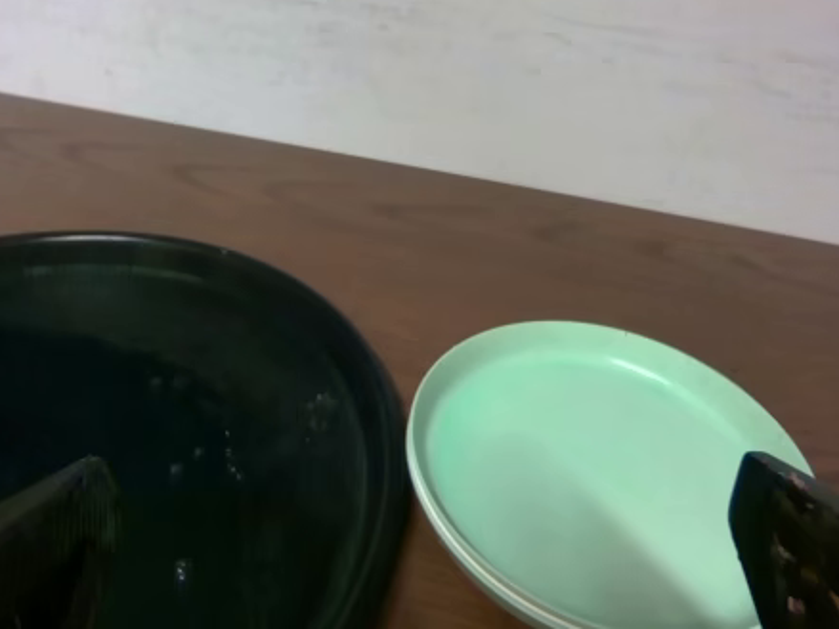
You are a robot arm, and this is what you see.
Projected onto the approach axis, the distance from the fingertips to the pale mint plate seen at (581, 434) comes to 7.4 in.
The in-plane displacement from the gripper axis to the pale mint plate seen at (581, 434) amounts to 3.4 in to the right and 5.3 in down.
